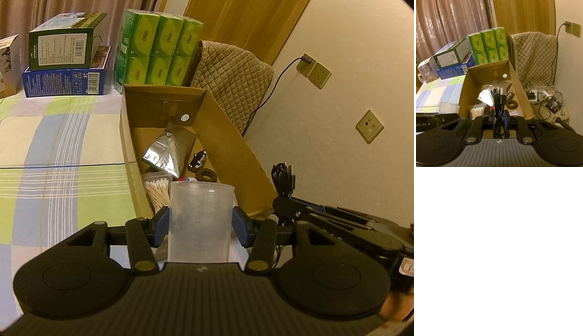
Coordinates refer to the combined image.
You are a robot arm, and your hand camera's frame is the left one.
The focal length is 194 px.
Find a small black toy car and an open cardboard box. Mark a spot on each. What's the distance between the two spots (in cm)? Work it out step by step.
Small black toy car: pixel (198, 160), depth ≈ 44.8 cm
Open cardboard box: pixel (228, 134), depth ≈ 41.6 cm
Gap across the image ≈ 8.6 cm
Depth gap = 44.8 − 41.6 = 3.2 cm
Straight-line distance = √(gap across the image² + depth gap²) = √(8.6² + 3.2²) = 9.2 cm
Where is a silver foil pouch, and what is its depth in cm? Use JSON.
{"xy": [165, 152], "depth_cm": 38.9}
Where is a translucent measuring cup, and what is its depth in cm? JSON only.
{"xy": [200, 219], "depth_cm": 13.3}
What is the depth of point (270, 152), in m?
0.918
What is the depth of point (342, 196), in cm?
58.4
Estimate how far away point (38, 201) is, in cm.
26.8
